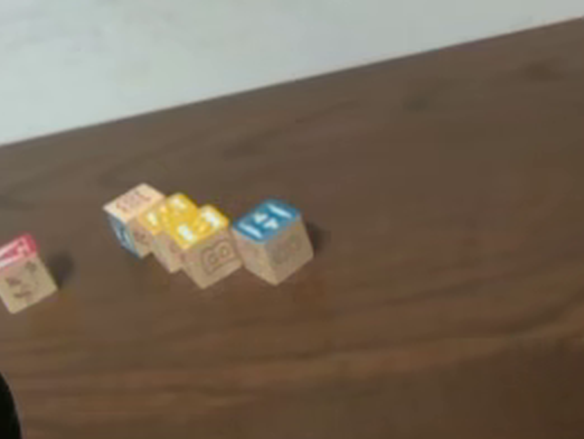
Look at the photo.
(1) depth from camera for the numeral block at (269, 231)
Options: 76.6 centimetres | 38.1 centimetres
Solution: 38.1 centimetres
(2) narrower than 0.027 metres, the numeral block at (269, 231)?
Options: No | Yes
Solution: No
